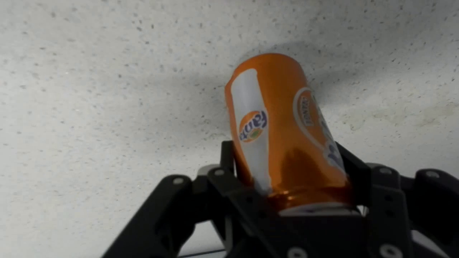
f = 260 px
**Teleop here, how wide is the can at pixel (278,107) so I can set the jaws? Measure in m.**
Around 0.05 m.

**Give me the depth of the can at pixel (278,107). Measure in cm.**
Around 14 cm.

